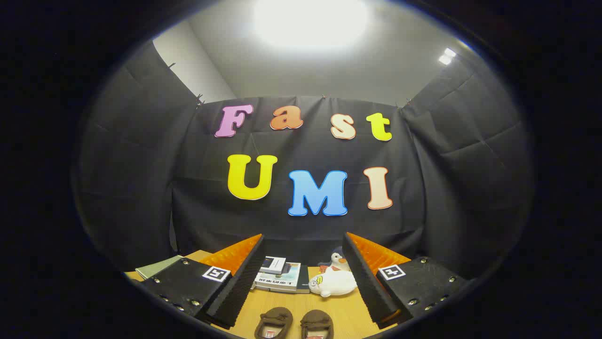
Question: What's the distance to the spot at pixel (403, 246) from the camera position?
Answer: 715 mm

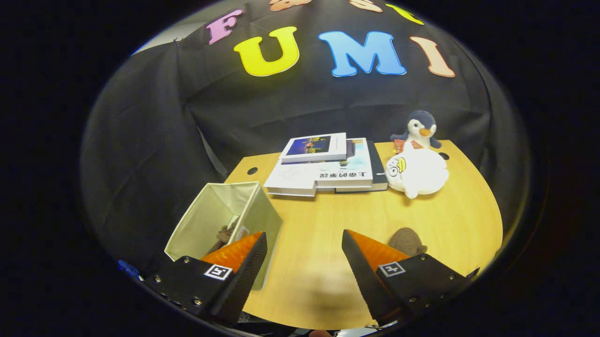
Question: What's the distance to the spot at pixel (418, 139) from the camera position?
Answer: 368 mm

